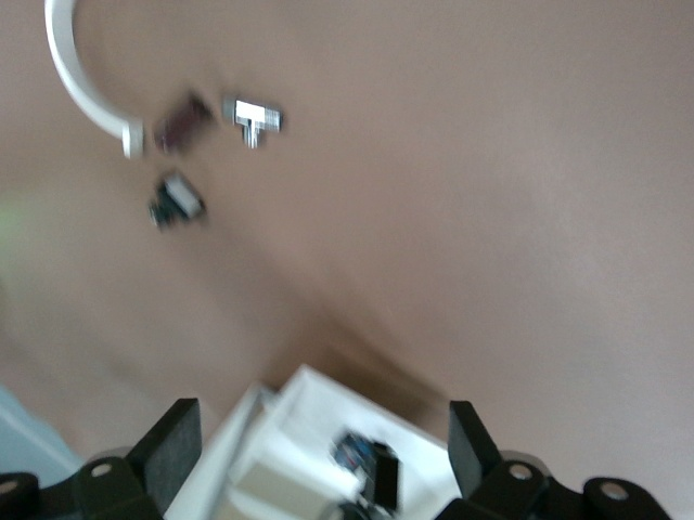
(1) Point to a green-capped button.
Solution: not in this picture
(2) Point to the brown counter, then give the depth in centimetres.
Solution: [488, 217], 43.5cm
